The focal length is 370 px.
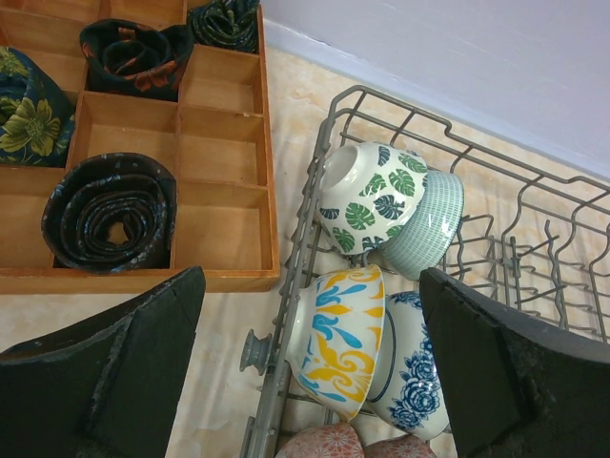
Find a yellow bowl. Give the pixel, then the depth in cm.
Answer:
[338, 339], 24.1 cm

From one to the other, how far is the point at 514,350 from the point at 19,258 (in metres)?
0.358

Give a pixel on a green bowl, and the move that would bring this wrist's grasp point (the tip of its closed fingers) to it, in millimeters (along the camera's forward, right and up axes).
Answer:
[429, 224], offset (167, 100, 23)

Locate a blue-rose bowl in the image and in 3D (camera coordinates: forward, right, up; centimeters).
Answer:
[410, 382], at (25.5, 6.9, -10.5)

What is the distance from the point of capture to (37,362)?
6.5 cm

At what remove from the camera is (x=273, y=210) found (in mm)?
340

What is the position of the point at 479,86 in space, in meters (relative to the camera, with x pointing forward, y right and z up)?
(0.533, 0.246, 0.207)

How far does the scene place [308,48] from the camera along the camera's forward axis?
1.682ft

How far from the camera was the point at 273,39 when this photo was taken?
0.501 meters

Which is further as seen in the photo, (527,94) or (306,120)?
(527,94)

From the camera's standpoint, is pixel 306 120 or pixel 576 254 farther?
pixel 576 254

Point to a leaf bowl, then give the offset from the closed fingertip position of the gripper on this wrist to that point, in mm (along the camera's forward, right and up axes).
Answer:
[367,196], offset (160, 47, 47)

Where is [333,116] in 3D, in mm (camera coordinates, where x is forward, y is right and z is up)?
(349, 22, 106)

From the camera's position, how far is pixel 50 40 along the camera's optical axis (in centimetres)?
37.1

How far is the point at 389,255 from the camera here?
0.345 m

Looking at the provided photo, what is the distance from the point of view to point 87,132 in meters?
0.344

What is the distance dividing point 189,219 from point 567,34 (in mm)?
498

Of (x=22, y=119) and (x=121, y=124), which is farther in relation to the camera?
(x=121, y=124)

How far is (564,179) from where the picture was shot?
0.541m

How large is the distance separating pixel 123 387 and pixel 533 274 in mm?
503

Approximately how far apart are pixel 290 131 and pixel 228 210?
0.445 feet
